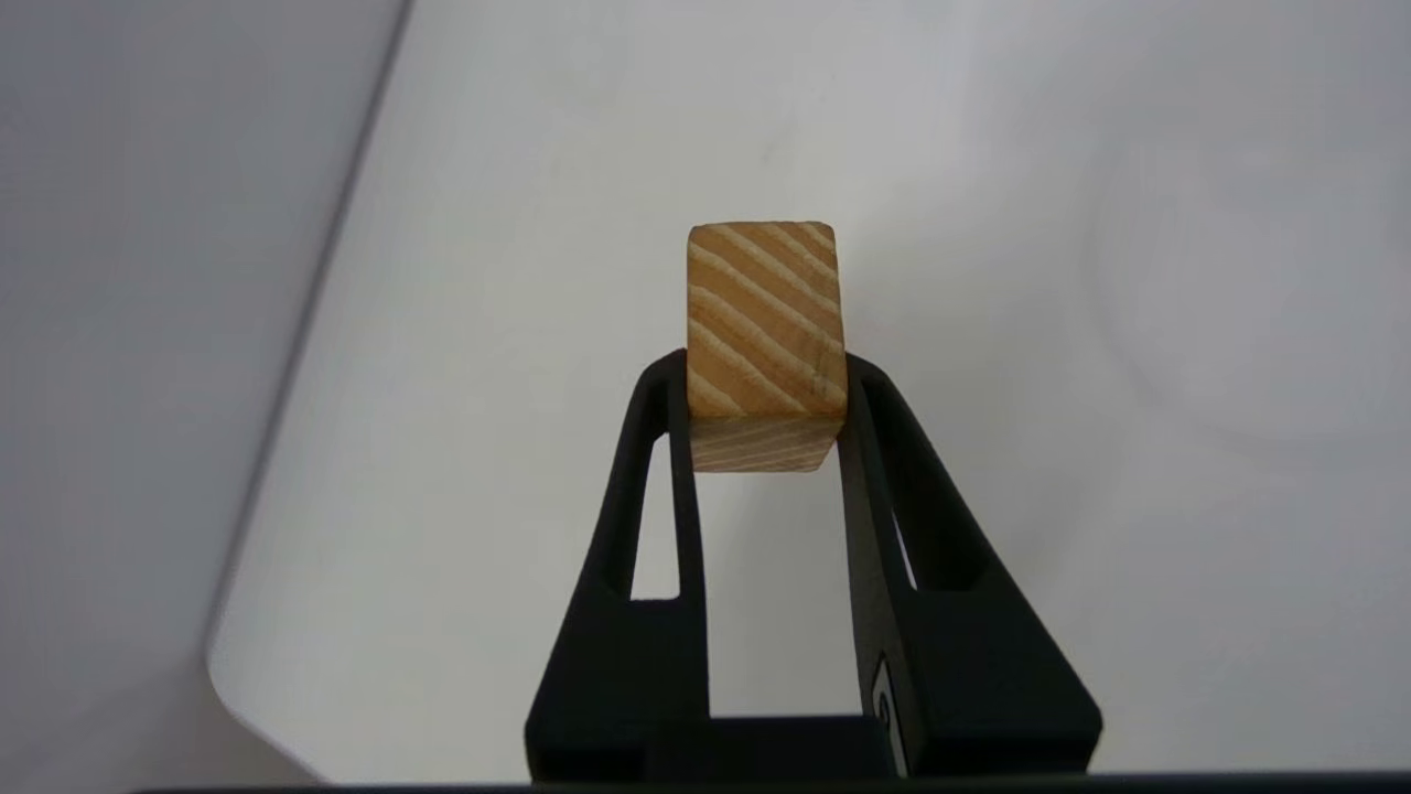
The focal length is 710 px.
Estimate the camera's range to the wooden block. Report lengths in cm. No need to be exact. 11 cm.
Give me the longest visible dimension of the wooden block. Report lengths in cm. No need to be exact. 5 cm.
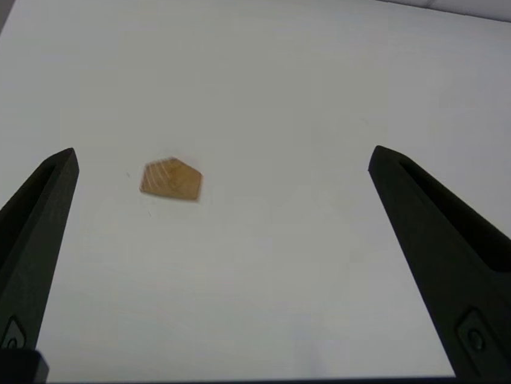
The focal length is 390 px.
Estimate the camera's range to the triangular block. Report lengths in cm. No need to be exact. 30 cm.
Give me the longest visible dimension of the triangular block. Report lengths in cm. No need to be exact. 5 cm.
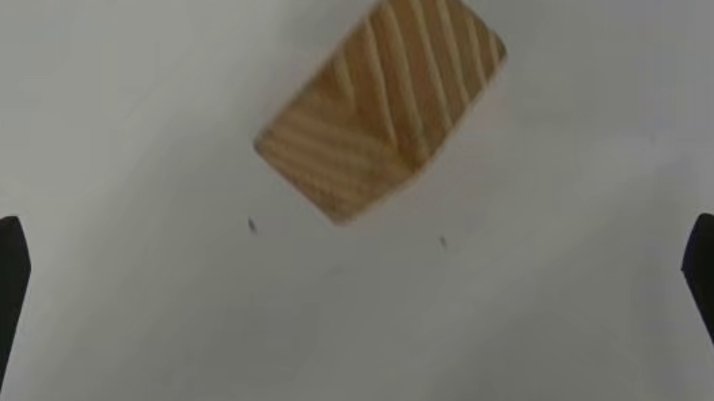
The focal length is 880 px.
Estimate the camera's range to the triangular block. Report lengths in cm. No need to be exact. 15 cm.
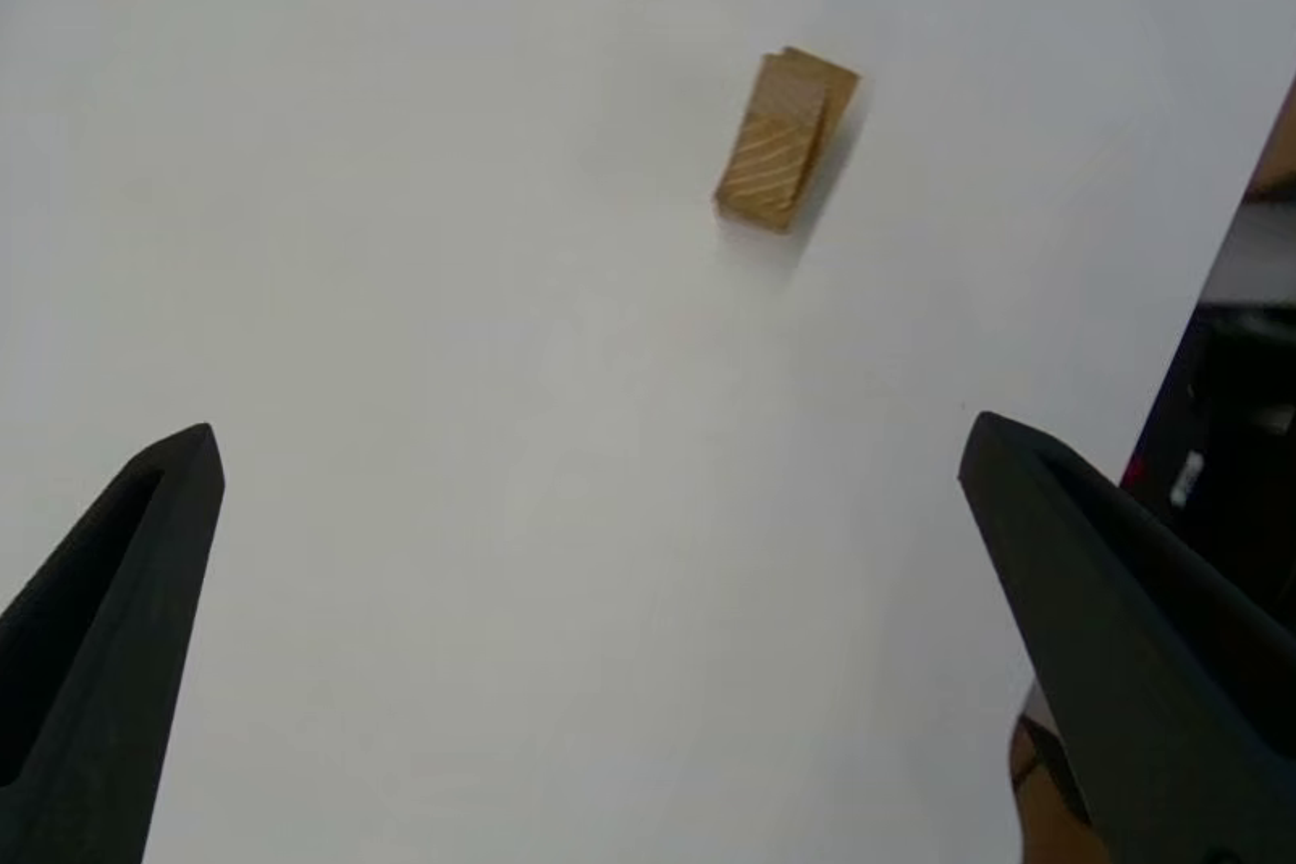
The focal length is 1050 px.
Estimate the camera's range to the triangular block. Report lengths in cm. No need to be exact. 38 cm.
